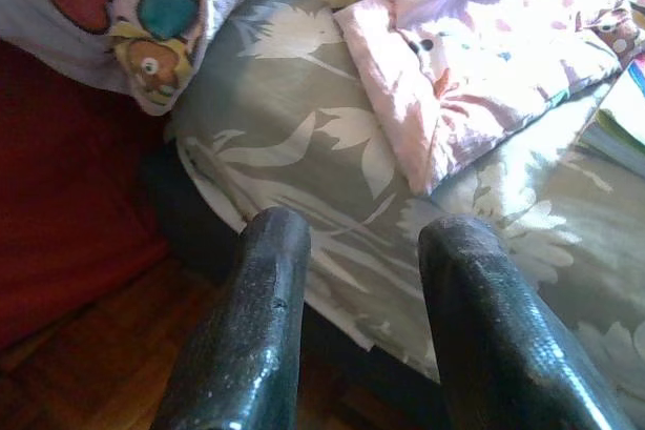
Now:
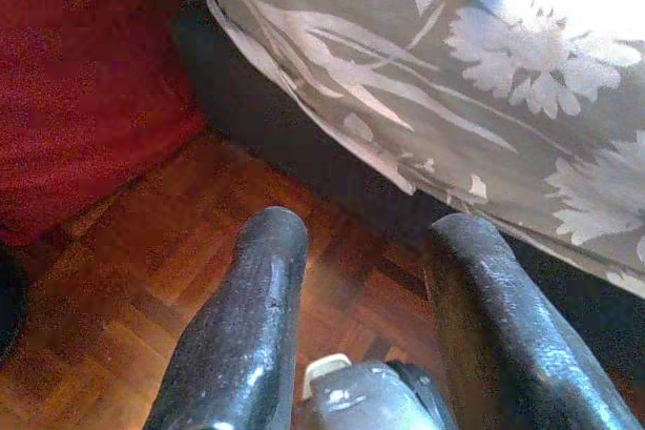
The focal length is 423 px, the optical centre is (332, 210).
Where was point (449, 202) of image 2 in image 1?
[406, 361]
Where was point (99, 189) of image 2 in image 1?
[42, 319]
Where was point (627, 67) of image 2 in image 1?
[562, 267]
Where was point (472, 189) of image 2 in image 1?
[427, 354]
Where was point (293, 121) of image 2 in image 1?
hidden
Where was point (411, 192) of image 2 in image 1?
[368, 348]
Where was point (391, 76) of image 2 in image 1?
[348, 243]
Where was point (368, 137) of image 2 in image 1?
[326, 293]
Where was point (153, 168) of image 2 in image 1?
[106, 295]
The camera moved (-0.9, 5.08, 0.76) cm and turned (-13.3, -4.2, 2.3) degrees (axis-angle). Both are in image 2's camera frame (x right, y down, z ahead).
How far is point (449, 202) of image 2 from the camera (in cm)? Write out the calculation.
Match in image 1: (406, 361)
Lens distortion: small
With the camera's turn undone = (406, 361) rotated by (13.3, 4.2, -2.3) degrees = (438, 255)
Disparity in y = 255 - 202 = 53 px
Pixels from centre = 255 - 210 = 45 px
Depth = (focal length * move down - pixels from centre * move ahead) / disparity = (423 * 5.08 - 45 * 0.76) / 53 = (2148.84 - 34.2) / 53 = 2114.64 / 53 = 39.9 cm
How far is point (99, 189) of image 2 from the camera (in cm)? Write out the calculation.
Match in image 1: (42, 319)
Lens distortion: small
With the camera's turn undone = (42, 319) rotated by (13.3, 4.2, -2.3) degrees = (96, 226)
Disparity in y = 226 - 189 = 37 px
Pixels from centre = 226 - 210 = 16 px
Depth = (focal length * move down - pixels from centre * move ahead) / disparity = (423 * 5.08 - 16 * 0.76) / 37 = (2148.84 - 12.16) / 37 = 2136.68 / 37 = 57.7 cm
